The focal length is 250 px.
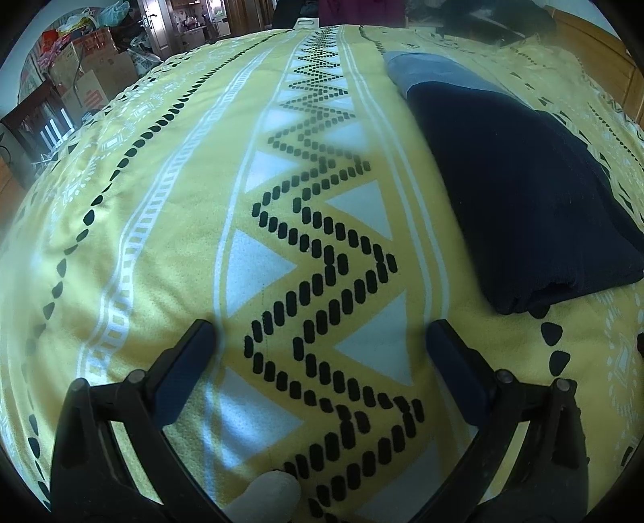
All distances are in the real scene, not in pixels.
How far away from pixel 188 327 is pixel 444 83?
0.289 metres

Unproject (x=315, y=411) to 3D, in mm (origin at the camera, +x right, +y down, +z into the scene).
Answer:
(-1, 59, 81)

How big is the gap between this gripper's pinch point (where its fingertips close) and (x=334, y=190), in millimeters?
75

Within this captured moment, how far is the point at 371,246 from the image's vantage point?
0.391ft

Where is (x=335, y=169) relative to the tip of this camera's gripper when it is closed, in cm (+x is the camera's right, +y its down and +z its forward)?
(1.1, -9.0, 2.1)

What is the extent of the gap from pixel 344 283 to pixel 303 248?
2.7cm

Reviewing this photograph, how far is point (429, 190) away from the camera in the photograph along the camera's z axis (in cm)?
14.0

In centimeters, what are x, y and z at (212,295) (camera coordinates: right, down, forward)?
(-5.0, 1.9, 10.7)

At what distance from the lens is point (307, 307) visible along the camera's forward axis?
104 mm

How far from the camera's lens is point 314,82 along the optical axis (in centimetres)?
25.4

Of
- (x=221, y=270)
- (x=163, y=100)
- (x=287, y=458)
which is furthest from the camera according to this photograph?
(x=163, y=100)

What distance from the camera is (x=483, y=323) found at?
0.096 m

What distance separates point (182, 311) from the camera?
0.337 ft

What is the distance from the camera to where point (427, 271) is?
0.111m

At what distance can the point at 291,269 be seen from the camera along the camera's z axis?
0.113m

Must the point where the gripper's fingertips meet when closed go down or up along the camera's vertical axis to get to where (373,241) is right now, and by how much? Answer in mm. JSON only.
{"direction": "up", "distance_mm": 42}

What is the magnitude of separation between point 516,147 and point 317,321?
18.3 cm

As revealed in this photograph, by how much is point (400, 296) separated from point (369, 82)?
0.279 m

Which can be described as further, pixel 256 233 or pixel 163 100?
pixel 163 100

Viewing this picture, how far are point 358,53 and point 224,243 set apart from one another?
45.7 centimetres

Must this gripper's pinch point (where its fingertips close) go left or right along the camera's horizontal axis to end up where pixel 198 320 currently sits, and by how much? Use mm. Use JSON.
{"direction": "left", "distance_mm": 51}

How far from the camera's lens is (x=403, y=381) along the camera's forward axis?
0.085 metres

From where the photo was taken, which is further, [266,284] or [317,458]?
[266,284]

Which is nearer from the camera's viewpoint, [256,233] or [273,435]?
[273,435]

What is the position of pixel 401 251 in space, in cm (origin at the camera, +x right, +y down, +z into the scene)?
(4.1, -0.2, 11.7)

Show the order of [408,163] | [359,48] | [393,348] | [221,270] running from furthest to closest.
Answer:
[359,48] > [408,163] > [221,270] > [393,348]

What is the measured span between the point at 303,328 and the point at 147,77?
92.5 centimetres
